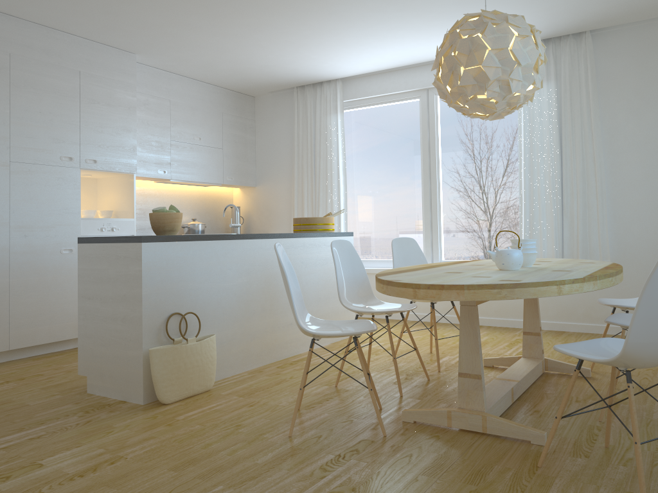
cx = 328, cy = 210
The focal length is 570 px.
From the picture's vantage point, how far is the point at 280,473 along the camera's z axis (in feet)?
7.35

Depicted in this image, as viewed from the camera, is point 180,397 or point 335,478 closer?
point 335,478

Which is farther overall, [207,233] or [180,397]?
[207,233]

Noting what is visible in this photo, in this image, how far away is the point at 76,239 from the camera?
4858 millimetres

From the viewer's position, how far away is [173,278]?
341 centimetres

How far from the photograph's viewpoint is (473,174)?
5801 millimetres

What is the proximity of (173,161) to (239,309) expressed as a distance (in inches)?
106

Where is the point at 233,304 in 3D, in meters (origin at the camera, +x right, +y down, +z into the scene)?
(-0.65, 0.64, 3.85)

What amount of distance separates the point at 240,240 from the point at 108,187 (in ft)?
7.68

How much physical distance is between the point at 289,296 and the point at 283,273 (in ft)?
0.38

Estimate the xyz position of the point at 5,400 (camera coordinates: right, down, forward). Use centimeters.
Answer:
(-189, 111, 333)

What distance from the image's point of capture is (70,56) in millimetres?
4874

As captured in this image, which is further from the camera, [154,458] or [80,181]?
[80,181]

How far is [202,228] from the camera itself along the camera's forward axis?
6.52m

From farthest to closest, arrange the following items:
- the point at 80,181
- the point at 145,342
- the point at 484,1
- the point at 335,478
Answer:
the point at 80,181 → the point at 484,1 → the point at 145,342 → the point at 335,478

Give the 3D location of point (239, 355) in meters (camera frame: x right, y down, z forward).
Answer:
(-0.61, 0.99, 3.88)

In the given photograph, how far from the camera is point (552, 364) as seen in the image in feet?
12.1

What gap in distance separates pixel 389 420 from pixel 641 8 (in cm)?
389

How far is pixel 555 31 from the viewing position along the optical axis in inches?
200

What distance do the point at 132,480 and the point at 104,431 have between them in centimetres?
65

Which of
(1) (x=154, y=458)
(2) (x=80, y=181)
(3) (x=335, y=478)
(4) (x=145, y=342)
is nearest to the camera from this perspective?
(3) (x=335, y=478)

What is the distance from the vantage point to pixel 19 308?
442cm

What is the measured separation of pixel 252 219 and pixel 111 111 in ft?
8.18
